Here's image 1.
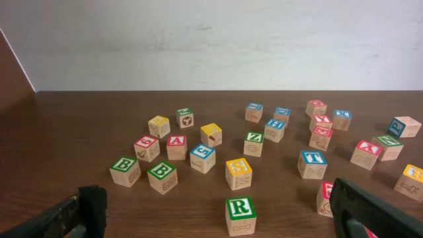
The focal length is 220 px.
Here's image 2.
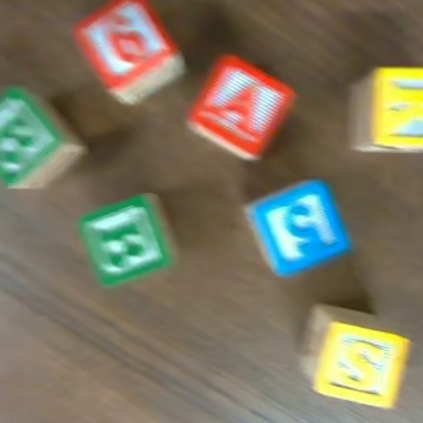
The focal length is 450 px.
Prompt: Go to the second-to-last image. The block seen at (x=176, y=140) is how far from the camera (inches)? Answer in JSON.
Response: {"answer_in": 14.3}

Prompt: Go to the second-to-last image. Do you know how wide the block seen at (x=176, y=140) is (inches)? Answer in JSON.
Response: {"answer_in": 1.3}

